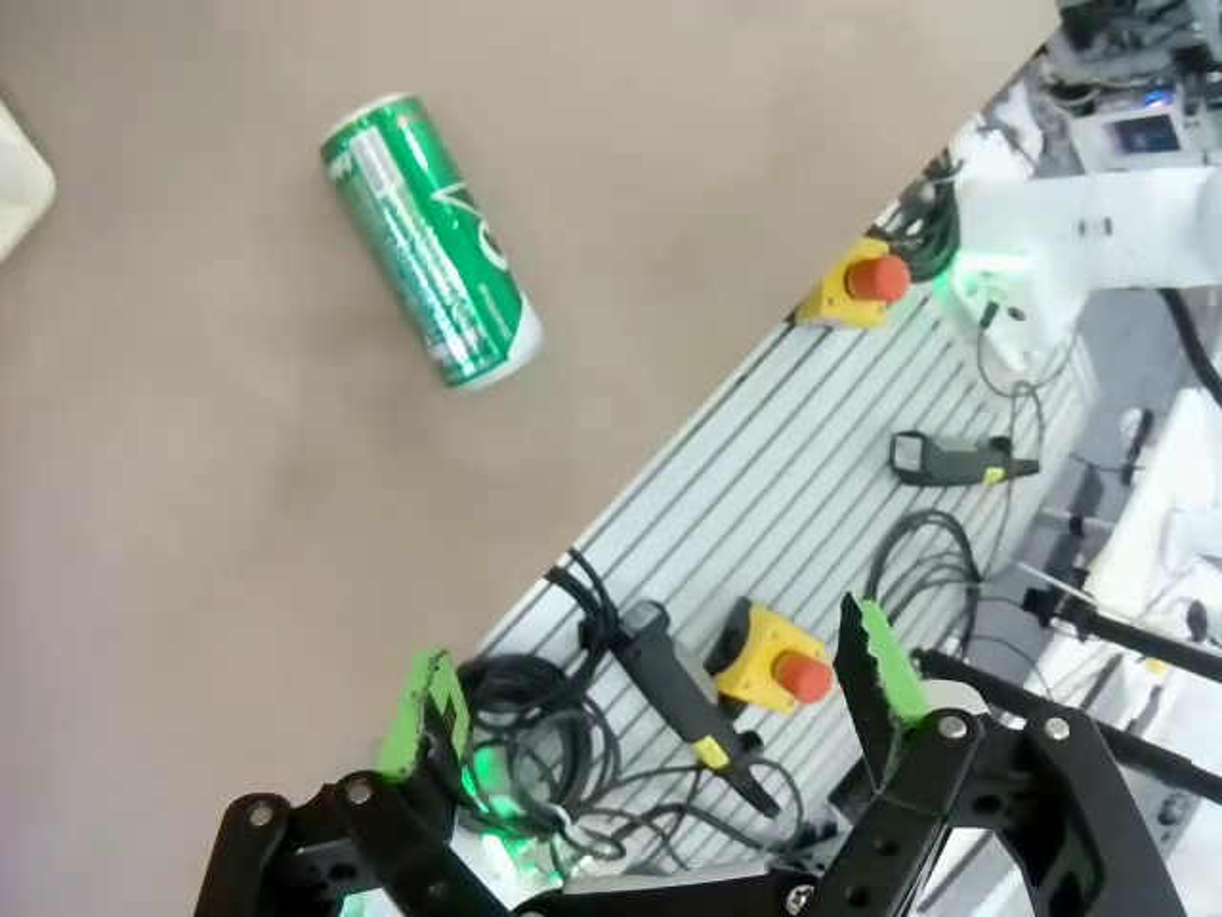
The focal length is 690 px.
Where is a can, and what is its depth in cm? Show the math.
Pixel: (430, 245)
Opposite edges: (382, 270), (482, 216)
Apparent span = √((482 − 382)² + (270 − 216)²) = 114 px
True span ≈ 4.9 cm
Distance from the camera = focal length × true span / apparent span = 690 × 4.9 / 114 = 29.7 cm
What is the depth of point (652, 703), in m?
0.542
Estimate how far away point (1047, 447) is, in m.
0.765
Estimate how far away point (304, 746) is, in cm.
33.2
